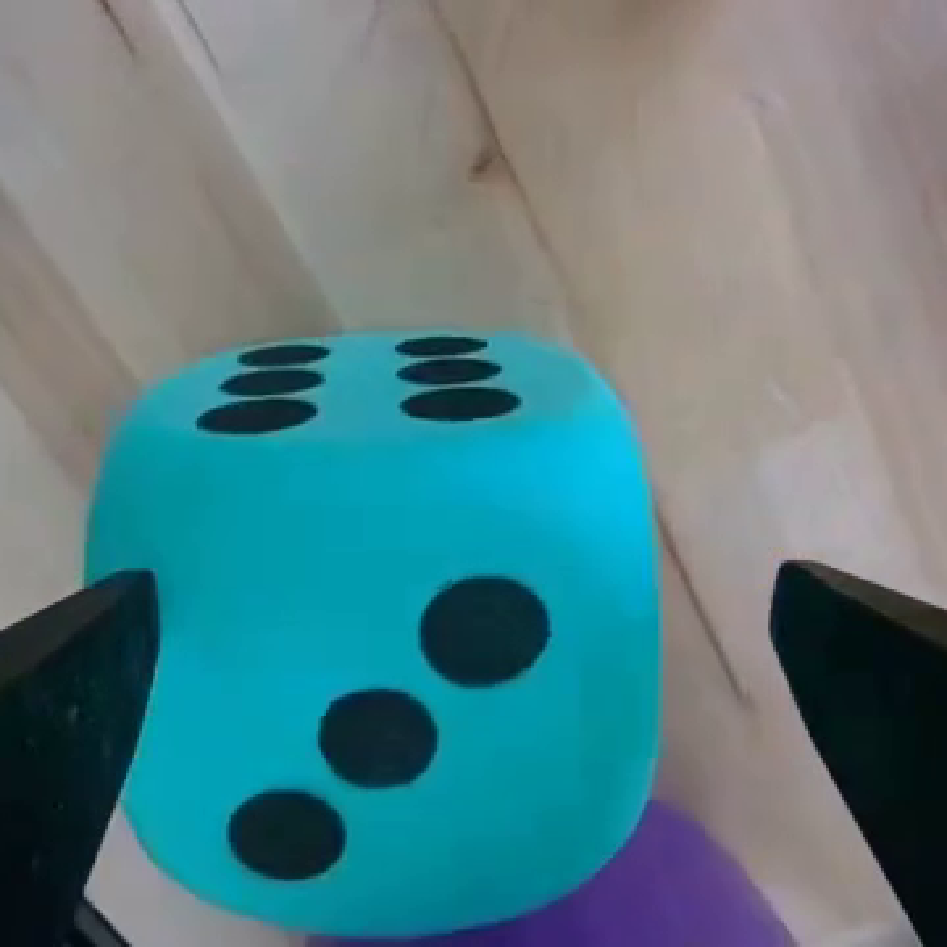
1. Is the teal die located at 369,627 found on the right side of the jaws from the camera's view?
no
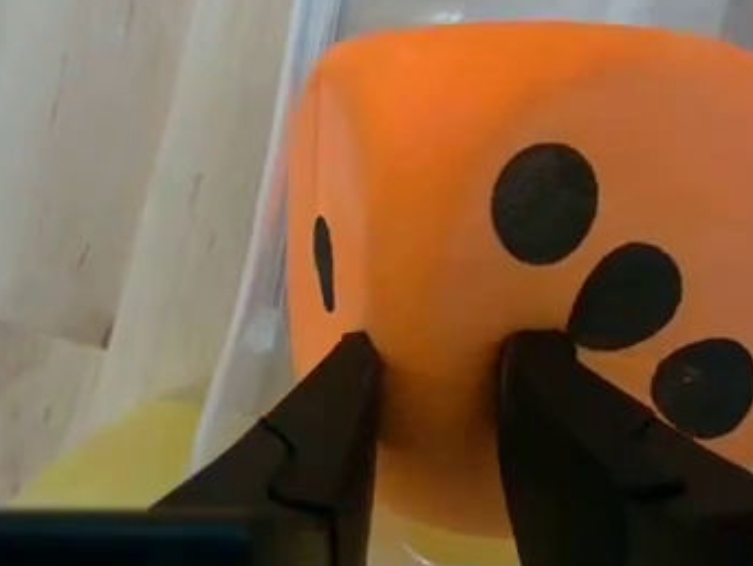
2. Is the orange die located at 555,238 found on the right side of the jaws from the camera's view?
yes
